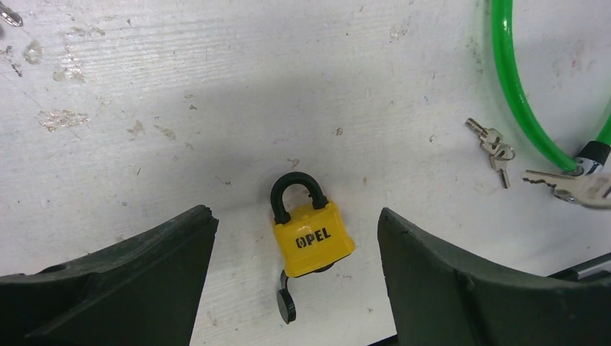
1. In the camera's frame, with x right, y down, z forward, what is the (x, y, z) position of the yellow OPEL padlock in cm?
(0.6, 3.9, 19.8)
2. Assuming the axes x right, y down, z forward, what is the location of the black shackle in cm relative to the camera?
(-0.7, 0.1, 20.1)
